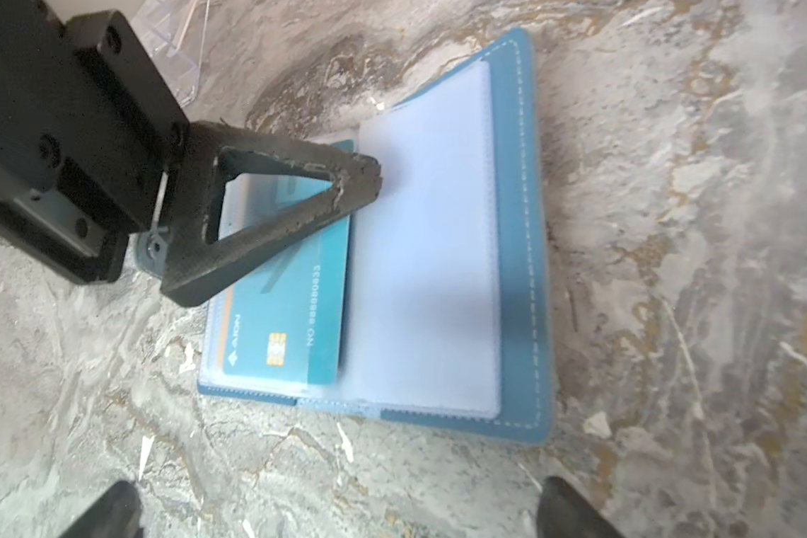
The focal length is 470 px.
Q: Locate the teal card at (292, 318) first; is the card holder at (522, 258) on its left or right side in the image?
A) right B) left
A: A
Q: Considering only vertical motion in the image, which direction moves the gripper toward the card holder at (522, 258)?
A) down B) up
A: B
